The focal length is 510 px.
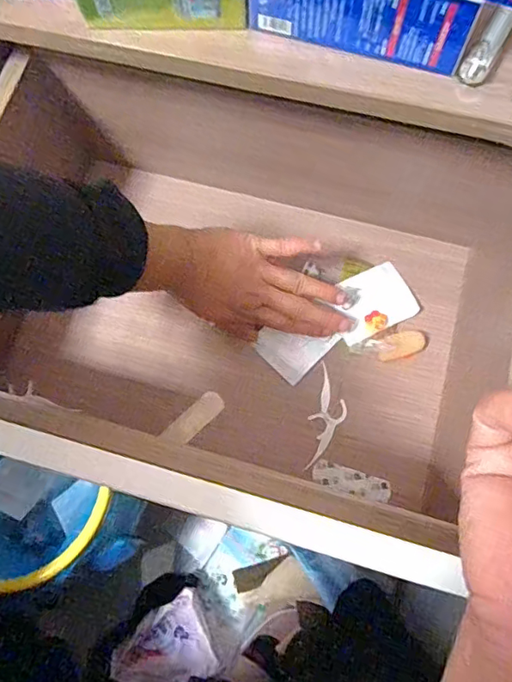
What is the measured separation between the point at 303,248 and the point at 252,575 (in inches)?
18.63

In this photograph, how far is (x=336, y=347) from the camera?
1.580ft

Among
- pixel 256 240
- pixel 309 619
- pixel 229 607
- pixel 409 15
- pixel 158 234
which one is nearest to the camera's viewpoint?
pixel 409 15

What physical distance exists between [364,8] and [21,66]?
277mm

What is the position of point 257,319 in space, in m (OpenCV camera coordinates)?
(0.001, -0.020, 0.458)

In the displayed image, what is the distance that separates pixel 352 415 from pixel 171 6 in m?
0.35

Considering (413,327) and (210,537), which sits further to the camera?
(210,537)

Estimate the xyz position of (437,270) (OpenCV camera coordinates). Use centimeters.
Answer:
(18.0, -6.9, 50.3)

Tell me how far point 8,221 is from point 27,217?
12 mm

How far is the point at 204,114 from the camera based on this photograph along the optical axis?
1.549 ft

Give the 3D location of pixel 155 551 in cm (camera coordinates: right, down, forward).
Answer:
(-13.9, 29.0, 69.7)

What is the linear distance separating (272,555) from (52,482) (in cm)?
29.8

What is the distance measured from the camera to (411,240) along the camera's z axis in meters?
0.51

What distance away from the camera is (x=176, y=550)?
69.9 cm

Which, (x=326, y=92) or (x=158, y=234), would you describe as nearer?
(x=326, y=92)

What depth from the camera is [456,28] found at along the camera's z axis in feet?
0.96

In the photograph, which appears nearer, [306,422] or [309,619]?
[306,422]

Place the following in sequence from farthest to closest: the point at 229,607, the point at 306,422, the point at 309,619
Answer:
the point at 229,607 > the point at 309,619 > the point at 306,422

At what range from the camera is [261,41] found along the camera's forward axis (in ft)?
1.12

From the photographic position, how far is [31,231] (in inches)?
12.59

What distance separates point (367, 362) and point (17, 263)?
1.001 feet

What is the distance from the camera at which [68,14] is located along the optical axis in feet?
1.18

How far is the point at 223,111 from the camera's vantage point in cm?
46.6
